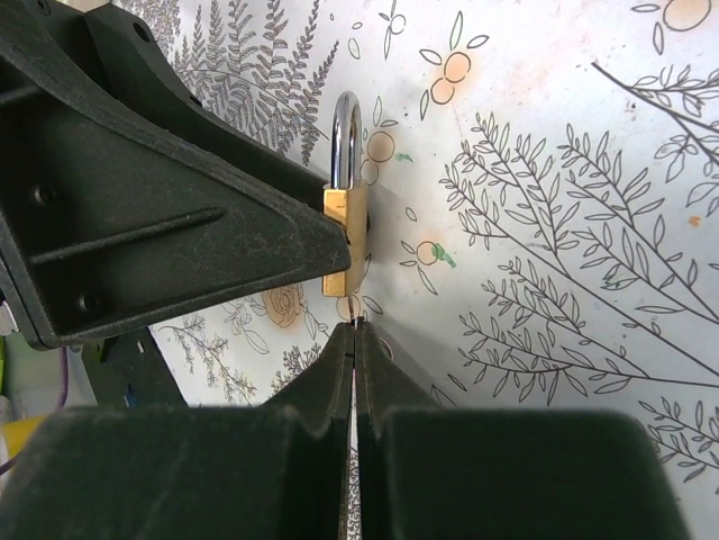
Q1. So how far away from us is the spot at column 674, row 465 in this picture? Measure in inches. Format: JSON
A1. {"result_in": 4.0}

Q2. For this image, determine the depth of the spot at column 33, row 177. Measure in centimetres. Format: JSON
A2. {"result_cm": 11.2}

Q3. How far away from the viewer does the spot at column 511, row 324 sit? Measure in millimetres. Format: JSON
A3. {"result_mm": 127}

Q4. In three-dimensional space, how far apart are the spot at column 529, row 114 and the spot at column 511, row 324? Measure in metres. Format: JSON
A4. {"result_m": 0.059}

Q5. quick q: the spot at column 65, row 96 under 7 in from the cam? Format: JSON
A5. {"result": true}

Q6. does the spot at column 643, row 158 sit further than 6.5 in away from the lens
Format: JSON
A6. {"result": false}

